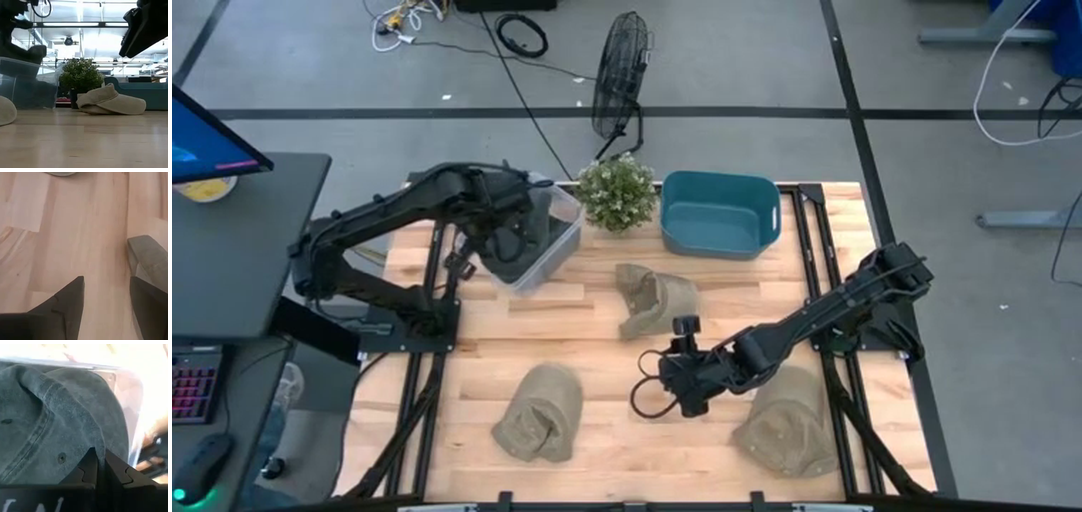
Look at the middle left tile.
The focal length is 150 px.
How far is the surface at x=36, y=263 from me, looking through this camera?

Around 20.6 centimeters

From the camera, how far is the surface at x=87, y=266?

Around 22.4 centimeters

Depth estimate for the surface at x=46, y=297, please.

Around 20.1 centimeters

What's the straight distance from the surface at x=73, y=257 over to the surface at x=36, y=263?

Around 5.1 centimeters

